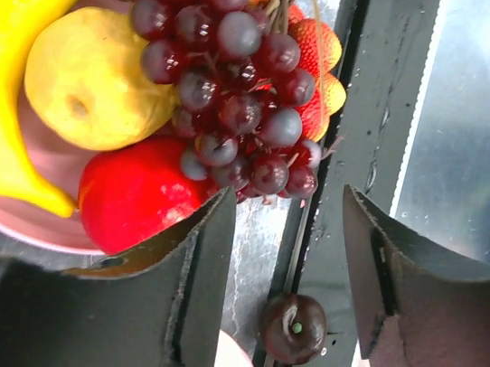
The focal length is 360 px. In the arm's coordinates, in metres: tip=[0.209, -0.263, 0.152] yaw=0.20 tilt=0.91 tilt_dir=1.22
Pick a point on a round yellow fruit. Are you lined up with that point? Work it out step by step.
Round yellow fruit: pixel (87, 87)
Going straight down, the gripper lands at: (253, 181)
Gap right in the image ≈ -0.067 m
Gap up in the image ≈ 0.046 m
Image right, in the arm's axes = (cos(yaw), sin(yaw)) = (cos(0.20), sin(0.20)) = (0.980, 0.199)
Image up, in the arm's axes = (-sin(yaw), cos(yaw)) = (-0.199, 0.980)
Move = gap right × image right + gap up × image up = -0.067 × (0.980, 0.199) + 0.046 × (-0.199, 0.980) = (-0.075, 0.032) m
Target = tip + move = (0.209, -0.263) + (-0.075, 0.032) = (0.134, -0.231) m
Length of the move = √((-0.075)² + 0.032²) = 0.082 m
Lined up (within 0.02 m)? 0.082 ≥ 0.02, so no
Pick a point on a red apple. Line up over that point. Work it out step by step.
Red apple: pixel (136, 192)
Going straight down, the gripper lands at: (253, 181)
Gap right in the image ≈ -0.047 m
Gap up in the image ≈ -0.008 m
Image right, in the arm's axes = (cos(yaw), sin(yaw)) = (cos(0.20), sin(0.20)) = (0.980, 0.199)
Image up, in the arm's axes = (-sin(yaw), cos(yaw)) = (-0.199, 0.980)
Move = gap right × image right + gap up × image up = -0.047 × (0.980, 0.199) + (-0.008) × (-0.199, 0.980) = (-0.044, -0.017) m
Target = tip + move = (0.209, -0.263) + (-0.044, -0.017) = (0.165, -0.280) m
Length of the move = √((-0.044)² + (-0.017)²) = 0.047 m
Lined up already (within 0.02 m)? 0.047 ≥ 0.02, so no
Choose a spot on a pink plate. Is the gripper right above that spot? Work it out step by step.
Pink plate: pixel (57, 159)
Going straight down, the gripper lands at: (253, 181)
Gap right in the image ≈ -0.082 m
Gap up in the image ≈ 0.005 m
Image right, in the arm's axes = (cos(yaw), sin(yaw)) = (cos(0.20), sin(0.20)) = (0.980, 0.199)
Image up, in the arm's axes = (-sin(yaw), cos(yaw)) = (-0.199, 0.980)
Move = gap right × image right + gap up × image up = -0.082 × (0.980, 0.199) + 0.005 × (-0.199, 0.980) = (-0.081, -0.011) m
Target = tip + move = (0.209, -0.263) + (-0.081, -0.011) = (0.128, -0.274) m
Length of the move = √((-0.081)² + (-0.011)²) = 0.082 m
Lined up (within 0.02 m)? 0.082 ≥ 0.02, so no
